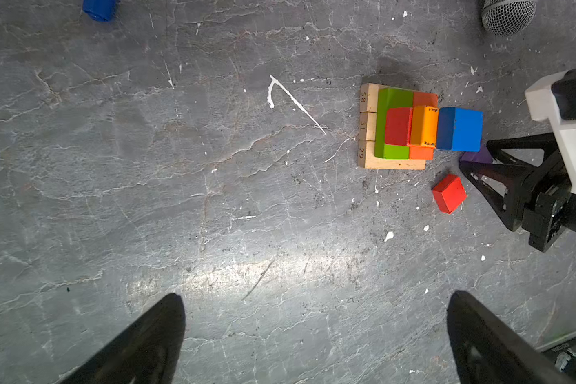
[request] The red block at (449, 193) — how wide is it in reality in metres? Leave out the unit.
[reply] 0.035
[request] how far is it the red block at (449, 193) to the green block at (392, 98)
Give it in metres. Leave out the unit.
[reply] 0.132
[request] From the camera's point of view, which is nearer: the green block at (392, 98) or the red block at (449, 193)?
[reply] green block
